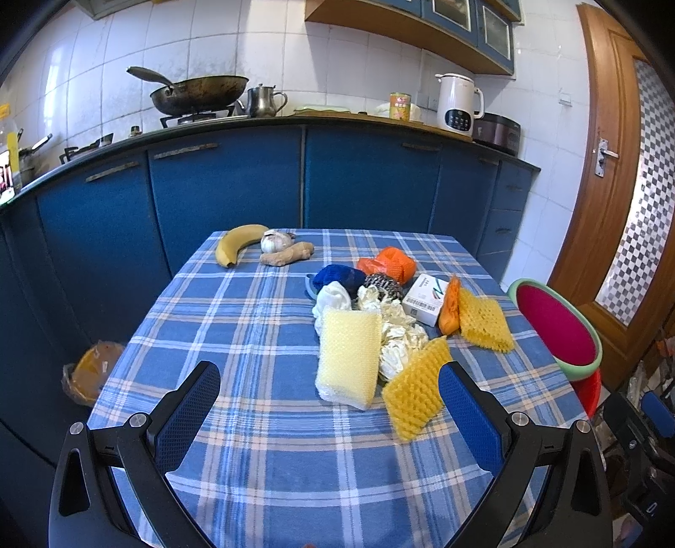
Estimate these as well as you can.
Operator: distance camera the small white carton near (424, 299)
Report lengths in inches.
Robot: 12.5 in or so.
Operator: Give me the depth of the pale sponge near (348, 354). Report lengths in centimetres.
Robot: Estimated at 21.5 cm.
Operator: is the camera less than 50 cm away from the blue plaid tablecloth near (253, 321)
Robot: Yes
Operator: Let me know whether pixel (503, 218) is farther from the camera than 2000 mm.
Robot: No
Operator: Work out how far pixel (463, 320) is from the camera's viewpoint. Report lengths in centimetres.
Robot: Depth: 27.2 cm.
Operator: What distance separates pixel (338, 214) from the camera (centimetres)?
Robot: That's 71.1 cm.
